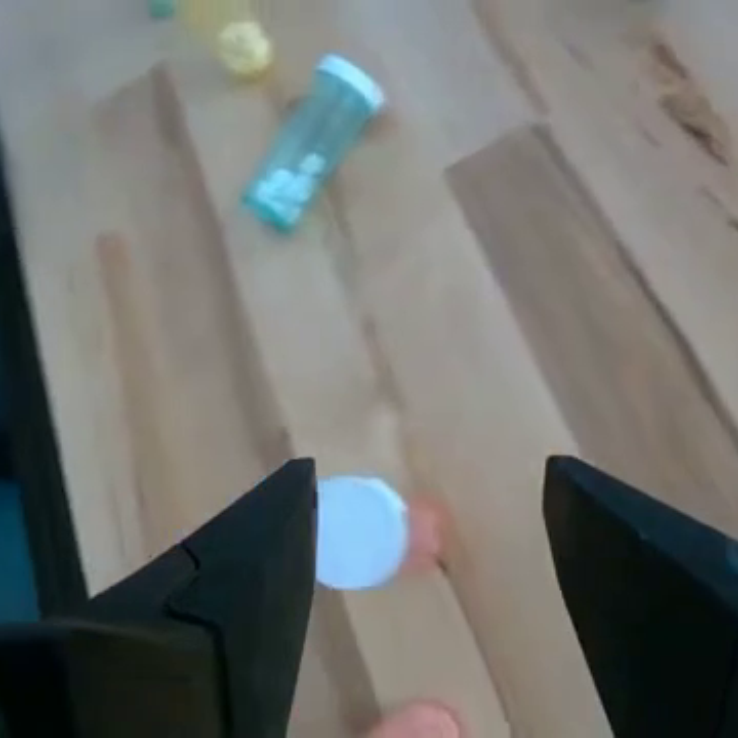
Prompt: Which way should I jog the tool to line it up with the white-capped orange-pink bottle located at 376,534, left or right?
Response: left

Prompt: Which direction along the image's vertical axis must the gripper shift to point at the white-capped orange-pink bottle located at 376,534?
Response: down

